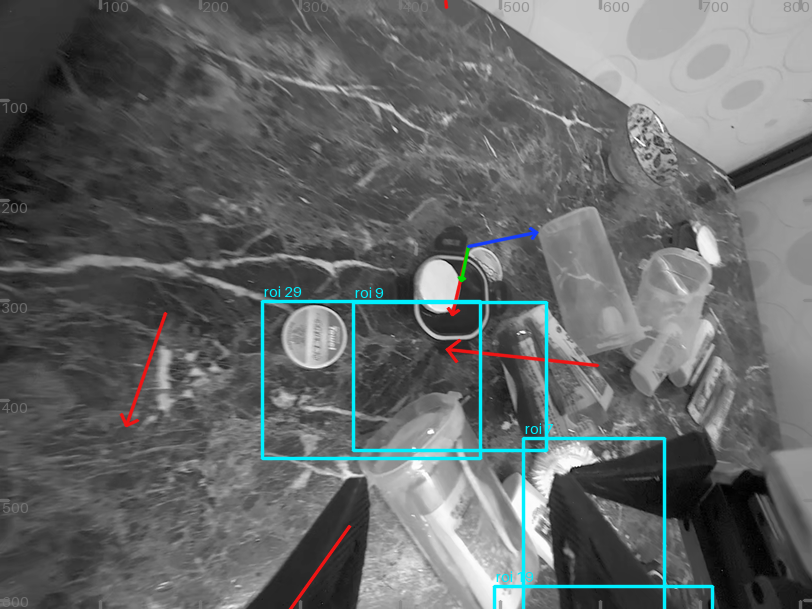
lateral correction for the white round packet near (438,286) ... left
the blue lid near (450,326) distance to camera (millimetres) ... 321
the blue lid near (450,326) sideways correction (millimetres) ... left 7
